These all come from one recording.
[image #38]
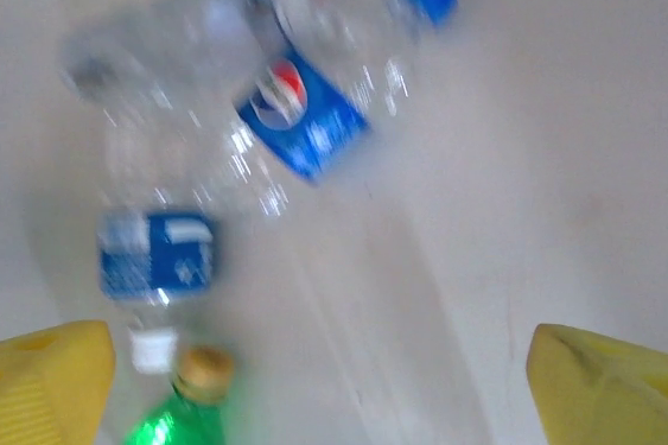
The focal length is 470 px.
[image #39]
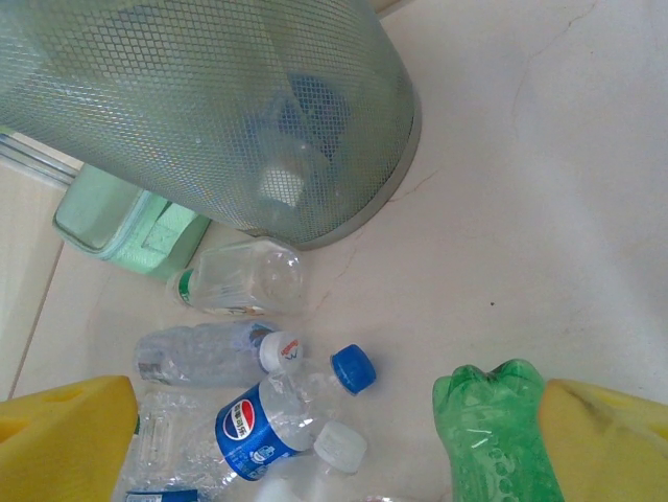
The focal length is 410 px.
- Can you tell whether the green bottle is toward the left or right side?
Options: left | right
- right
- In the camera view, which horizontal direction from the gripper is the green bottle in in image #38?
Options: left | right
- left
